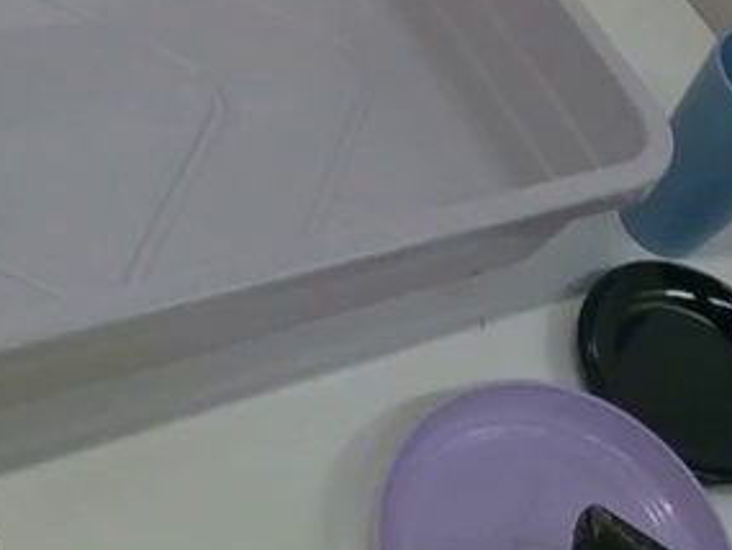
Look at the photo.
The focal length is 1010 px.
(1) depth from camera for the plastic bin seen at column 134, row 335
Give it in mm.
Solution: 395 mm
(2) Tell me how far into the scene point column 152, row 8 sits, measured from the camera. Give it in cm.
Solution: 64.4 cm
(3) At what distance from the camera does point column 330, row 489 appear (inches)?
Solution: 19.3 in
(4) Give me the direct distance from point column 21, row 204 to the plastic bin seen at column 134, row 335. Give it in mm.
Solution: 170 mm
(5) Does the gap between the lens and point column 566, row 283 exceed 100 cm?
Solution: no
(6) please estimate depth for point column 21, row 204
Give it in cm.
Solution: 52.7 cm
